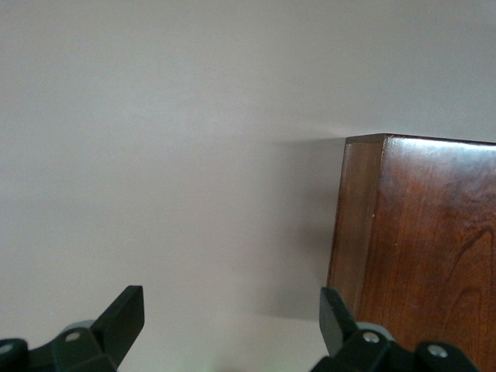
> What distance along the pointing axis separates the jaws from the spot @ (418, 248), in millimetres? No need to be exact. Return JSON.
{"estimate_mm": 253}
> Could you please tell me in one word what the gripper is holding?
Nothing
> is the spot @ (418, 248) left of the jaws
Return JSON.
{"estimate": false}
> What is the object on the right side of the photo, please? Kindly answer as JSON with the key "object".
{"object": "glossy brown wooden piece, possibly furniture"}
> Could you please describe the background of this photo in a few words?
A plain, pale wall
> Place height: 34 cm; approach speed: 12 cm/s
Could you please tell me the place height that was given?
The place height given is 34 cm.
